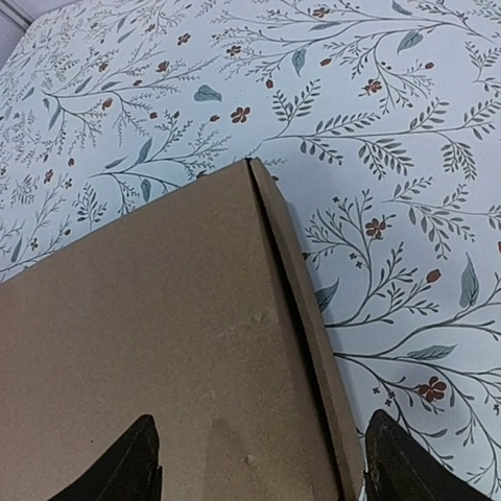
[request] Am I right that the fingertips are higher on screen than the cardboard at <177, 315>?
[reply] No
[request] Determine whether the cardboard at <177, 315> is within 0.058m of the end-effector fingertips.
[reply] No
